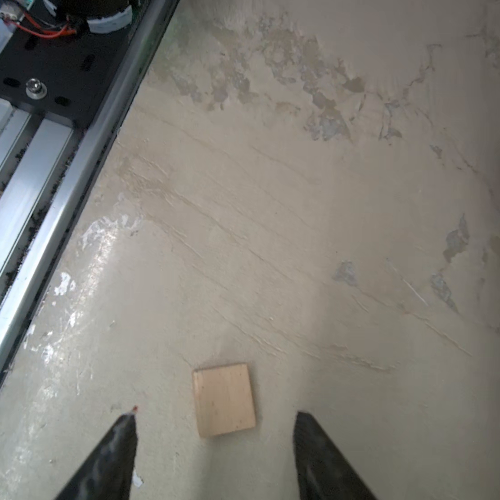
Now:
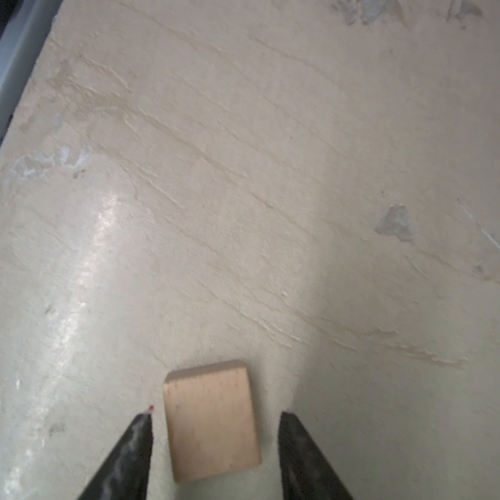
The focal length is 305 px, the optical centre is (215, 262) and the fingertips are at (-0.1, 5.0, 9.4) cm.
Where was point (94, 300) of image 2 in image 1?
[143, 319]
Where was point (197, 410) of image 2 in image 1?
[215, 390]
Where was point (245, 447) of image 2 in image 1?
[246, 415]
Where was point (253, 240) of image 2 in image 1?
[250, 281]
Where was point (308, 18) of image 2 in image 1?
[287, 135]
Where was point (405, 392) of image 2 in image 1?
[352, 388]
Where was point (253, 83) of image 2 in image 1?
[251, 177]
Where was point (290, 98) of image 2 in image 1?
[275, 187]
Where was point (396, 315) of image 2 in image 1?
[346, 335]
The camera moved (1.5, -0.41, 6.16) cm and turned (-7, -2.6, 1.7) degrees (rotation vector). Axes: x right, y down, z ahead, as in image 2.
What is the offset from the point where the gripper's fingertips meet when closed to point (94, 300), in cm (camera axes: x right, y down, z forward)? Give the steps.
Same point in image 1: (143, 319)
Lens distortion: small
Without the rotation = (143, 319) rotated by (7, 2.6, -1.7) degrees = (160, 283)
Shift in x = 160 - 94 = 66 px
Pixels from centre = 160 - 215 = -55 px
Depth = (focal length * move right - pixels from centre * move ahead) / shift = (305 * 1.5 - (-55) * 6.16) / 66 = (457.5 - (-338.8)) / 66 = 796.3 / 66 = 12.1 cm
Right of the camera = (x - centre x) * depth / focal length = (94 - 215) * 12.1 / 305 = -4.8 cm
Down from the camera = (y - centre y) * depth / focal length = (300 - 262) * 12.1 / 305 = 1.5 cm
From the fingertips = (right, down, depth) - fingertips = (-4.8, 1.5, 12.1) - (-0.1, 5.0, 9.4) = (-4.7, -3.5, 2.7) cm
Between the fingers? no
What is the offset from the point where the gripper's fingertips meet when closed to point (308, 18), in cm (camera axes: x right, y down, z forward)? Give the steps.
Same point in image 1: (287, 135)
Lens distortion: small
Without the rotation = (287, 135) rotated by (7, 2.6, -1.7) degrees = (302, 84)
Shift in y = 84 - 18 = 66 px
Pixels from centre = 84 - 262 = -178 px
Depth = (focal length * move down - pixels from centre * move ahead) / shift = (305 * (-0.41) - (-178) * 6.16) / 66 = (-125.05 - (-1096.48)) / 66 = 971.43 / 66 = 14.7 cm
Right of the camera ~ 4.5 cm
Down from the camera ~ -11.1 cm
From the fingertips = (right, down, depth) - fingertips = (4.5, -11.1, 14.7) - (-0.1, 5.0, 9.4) = (4.6, -16.1, 5.3) cm
Between the fingers? no
